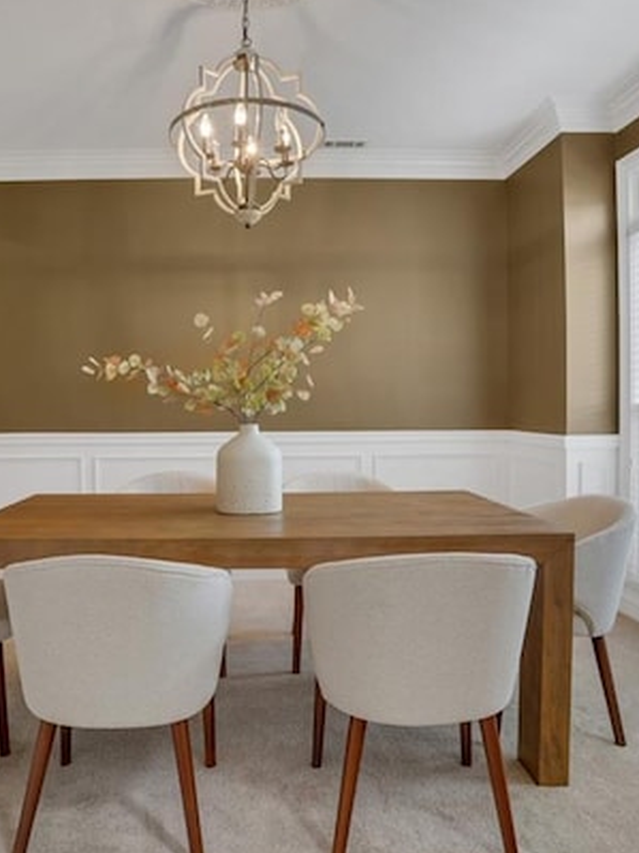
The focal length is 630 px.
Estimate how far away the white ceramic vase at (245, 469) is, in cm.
212.7
